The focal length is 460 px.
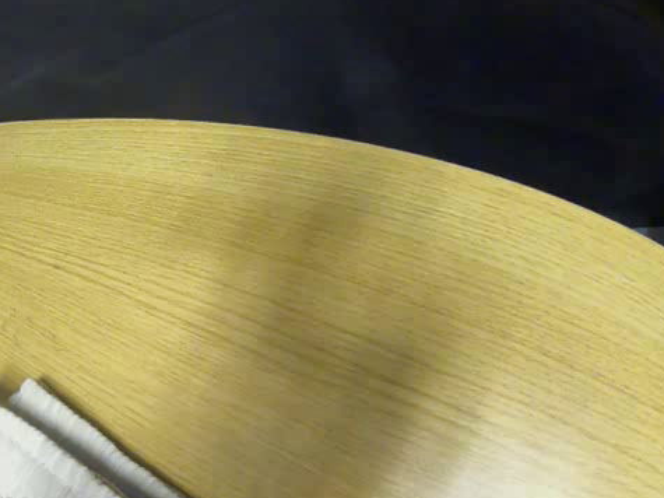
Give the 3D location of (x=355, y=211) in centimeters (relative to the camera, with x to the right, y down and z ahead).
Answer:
(1.2, -2.0, 22.1)

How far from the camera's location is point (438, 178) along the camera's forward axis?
0.228 metres

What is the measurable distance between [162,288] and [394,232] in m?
0.118

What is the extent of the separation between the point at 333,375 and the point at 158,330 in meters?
0.086

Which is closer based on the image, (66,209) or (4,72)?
(66,209)

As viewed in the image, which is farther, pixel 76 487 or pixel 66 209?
pixel 66 209

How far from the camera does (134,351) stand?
191 mm

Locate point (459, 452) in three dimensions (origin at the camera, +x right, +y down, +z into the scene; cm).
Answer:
(5.7, 8.0, 15.5)

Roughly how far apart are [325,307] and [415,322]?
0.132 ft

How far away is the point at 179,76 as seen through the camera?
53.0 cm

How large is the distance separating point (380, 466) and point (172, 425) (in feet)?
0.302

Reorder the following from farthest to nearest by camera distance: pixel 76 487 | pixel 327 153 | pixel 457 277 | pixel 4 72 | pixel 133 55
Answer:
pixel 133 55
pixel 4 72
pixel 327 153
pixel 457 277
pixel 76 487

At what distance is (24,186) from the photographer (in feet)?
0.914

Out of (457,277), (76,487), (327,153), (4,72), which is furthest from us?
(4,72)

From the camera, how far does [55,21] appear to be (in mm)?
388

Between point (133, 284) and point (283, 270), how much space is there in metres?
0.079

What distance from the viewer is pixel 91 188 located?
0.261 metres

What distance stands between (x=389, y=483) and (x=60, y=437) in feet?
0.489

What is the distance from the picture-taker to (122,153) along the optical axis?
0.904 ft

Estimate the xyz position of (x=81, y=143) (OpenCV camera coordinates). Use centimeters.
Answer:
(-17.4, -9.9, 29.2)

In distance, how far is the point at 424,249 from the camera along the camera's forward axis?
0.206m

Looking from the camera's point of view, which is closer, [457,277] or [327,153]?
[457,277]

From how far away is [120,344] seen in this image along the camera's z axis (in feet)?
0.636
